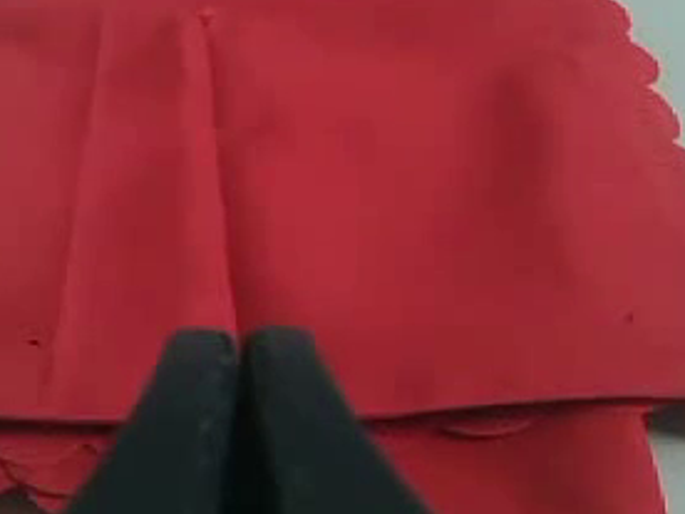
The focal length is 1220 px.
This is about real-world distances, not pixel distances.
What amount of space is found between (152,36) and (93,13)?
0.037 metres

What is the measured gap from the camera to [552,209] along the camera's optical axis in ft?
1.536

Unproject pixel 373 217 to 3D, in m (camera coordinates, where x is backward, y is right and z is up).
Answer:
(-0.467, 0.012, 0.015)

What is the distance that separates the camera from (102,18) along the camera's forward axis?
0.581 metres

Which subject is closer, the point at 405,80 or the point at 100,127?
the point at 100,127

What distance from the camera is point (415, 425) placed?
390 mm

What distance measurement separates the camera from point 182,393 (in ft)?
0.334

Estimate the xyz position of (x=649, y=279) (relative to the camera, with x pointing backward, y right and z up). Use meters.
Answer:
(-0.434, 0.103, -0.006)

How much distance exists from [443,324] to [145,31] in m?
0.239

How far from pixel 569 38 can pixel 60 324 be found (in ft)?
0.960

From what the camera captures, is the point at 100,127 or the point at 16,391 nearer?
the point at 16,391

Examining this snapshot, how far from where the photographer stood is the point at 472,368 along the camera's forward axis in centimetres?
39.9

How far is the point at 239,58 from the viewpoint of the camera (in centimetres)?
55.6

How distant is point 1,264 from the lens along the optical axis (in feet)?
1.395

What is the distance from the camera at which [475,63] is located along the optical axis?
0.562 m

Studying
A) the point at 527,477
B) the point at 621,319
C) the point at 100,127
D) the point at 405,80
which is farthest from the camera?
the point at 405,80

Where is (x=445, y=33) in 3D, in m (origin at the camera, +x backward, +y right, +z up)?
(-0.581, 0.050, 0.106)

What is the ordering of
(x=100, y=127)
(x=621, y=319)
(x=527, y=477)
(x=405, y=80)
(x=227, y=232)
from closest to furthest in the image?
(x=527, y=477) < (x=621, y=319) < (x=227, y=232) < (x=100, y=127) < (x=405, y=80)

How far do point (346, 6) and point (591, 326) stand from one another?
0.249 metres

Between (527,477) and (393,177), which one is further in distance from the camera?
(393,177)

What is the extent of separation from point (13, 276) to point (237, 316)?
0.079 m

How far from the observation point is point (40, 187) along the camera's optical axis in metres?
0.463

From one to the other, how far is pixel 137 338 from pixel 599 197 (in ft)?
0.610
